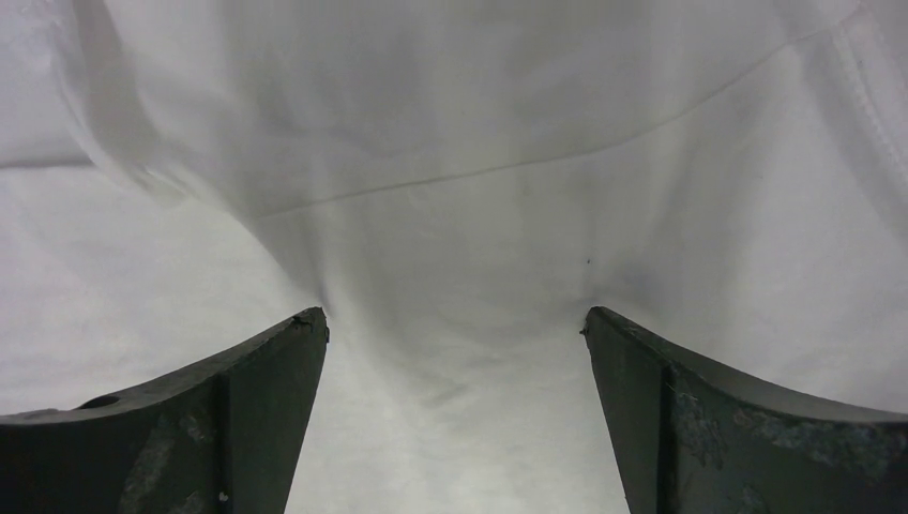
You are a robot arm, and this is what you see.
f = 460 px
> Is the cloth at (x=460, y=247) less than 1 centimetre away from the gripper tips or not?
No
